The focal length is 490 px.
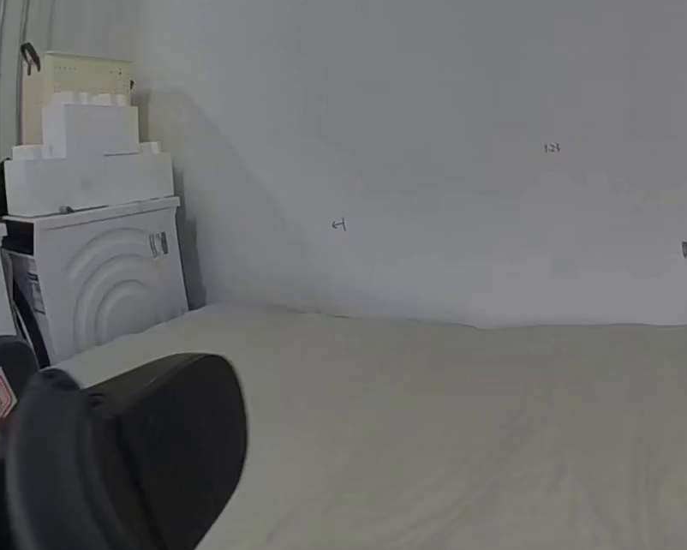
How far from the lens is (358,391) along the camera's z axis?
0.99 metres

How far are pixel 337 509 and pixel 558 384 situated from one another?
0.49m

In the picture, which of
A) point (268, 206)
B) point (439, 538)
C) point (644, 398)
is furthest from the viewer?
point (268, 206)

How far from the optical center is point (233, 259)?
1.75m

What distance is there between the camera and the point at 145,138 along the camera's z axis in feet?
6.17

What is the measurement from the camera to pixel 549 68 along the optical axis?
1066 millimetres

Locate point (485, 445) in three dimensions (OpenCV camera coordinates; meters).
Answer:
(0.205, 0.281, 0.741)

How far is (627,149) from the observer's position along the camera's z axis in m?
1.02

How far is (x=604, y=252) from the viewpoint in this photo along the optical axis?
1.12 metres

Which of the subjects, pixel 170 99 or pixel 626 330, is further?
pixel 170 99

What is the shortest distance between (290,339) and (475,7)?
1.01 meters

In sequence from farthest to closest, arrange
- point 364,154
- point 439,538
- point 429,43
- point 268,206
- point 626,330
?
point 268,206 → point 364,154 → point 429,43 → point 626,330 → point 439,538

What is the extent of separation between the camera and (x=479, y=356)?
1.07 meters

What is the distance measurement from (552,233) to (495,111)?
1.174 ft

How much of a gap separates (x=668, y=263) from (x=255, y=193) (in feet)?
4.20

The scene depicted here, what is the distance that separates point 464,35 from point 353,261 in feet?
2.43

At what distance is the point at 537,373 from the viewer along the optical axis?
939 millimetres

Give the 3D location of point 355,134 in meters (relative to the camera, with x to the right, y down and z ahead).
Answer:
(0.029, -0.407, 1.391)

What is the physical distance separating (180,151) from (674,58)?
1684 mm

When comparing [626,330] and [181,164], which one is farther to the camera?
[181,164]

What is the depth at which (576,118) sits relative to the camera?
1.07 m

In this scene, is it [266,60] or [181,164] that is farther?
[181,164]

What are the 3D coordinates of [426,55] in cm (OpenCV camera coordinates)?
(21.0, -59.8, 122.4)
